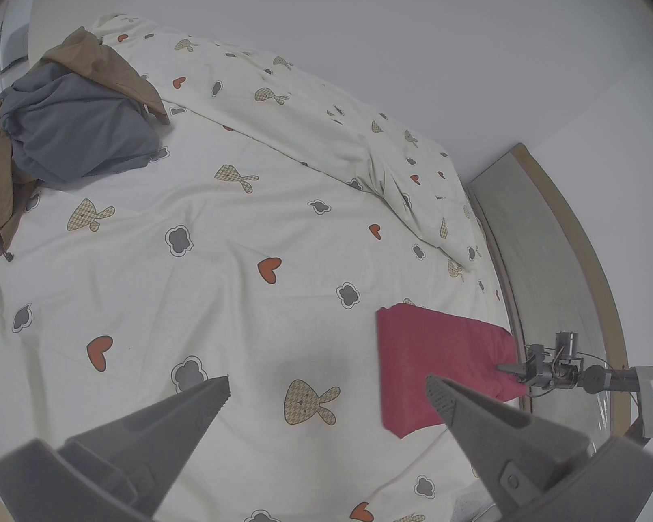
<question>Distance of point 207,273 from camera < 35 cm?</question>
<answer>yes</answer>
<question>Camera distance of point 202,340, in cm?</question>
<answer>around 22.8 cm</answer>
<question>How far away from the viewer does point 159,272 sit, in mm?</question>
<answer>around 238 mm</answer>
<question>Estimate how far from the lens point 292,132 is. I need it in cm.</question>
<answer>around 45.7 cm</answer>
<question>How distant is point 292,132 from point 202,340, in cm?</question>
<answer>around 47.2 cm</answer>
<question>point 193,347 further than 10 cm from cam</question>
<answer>yes</answer>
